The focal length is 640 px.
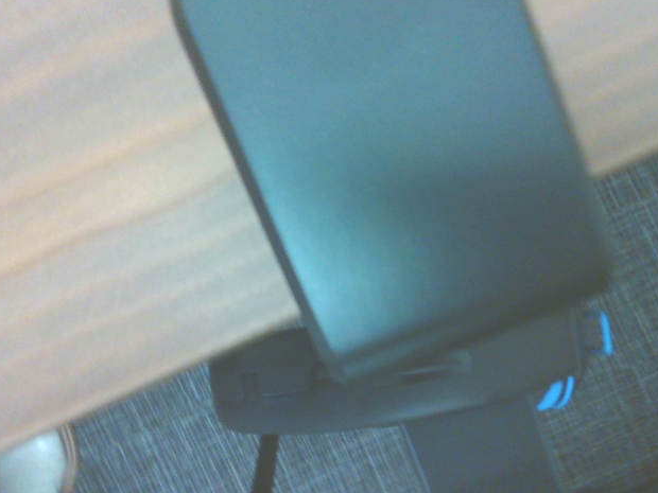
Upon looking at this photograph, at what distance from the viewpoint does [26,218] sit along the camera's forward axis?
95 mm

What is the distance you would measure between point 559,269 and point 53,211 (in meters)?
0.071

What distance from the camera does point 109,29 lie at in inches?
3.66

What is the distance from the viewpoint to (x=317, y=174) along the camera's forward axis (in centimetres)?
7.9

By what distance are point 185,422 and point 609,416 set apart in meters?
0.571

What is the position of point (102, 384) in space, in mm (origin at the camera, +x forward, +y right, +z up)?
(96, -33, -20)

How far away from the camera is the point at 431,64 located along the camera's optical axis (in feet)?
0.257

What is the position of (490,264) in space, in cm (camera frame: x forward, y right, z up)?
(8.0, 2.0, -0.2)

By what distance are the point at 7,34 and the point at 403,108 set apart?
5.9 centimetres

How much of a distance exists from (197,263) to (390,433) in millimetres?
841

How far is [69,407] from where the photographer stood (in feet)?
0.317

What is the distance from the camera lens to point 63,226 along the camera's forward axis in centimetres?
9.5

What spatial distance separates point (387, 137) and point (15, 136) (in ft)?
0.180

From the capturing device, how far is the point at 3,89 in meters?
0.094

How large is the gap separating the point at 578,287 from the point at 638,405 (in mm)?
904

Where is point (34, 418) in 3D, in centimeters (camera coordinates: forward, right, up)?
(9.7, -4.4, -2.6)

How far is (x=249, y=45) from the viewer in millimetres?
78

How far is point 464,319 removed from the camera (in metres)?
0.080
